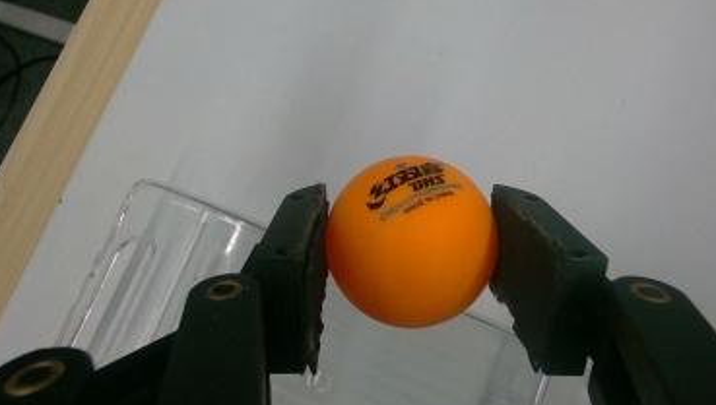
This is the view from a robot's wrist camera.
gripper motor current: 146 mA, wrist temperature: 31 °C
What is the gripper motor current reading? 146 mA
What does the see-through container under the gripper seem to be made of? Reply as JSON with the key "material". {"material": "clear plastic"}
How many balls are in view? Just one
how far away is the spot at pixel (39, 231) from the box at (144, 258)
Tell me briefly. ~0.121 metres
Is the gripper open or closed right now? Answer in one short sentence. The gripper is closed on something held between its fingers.
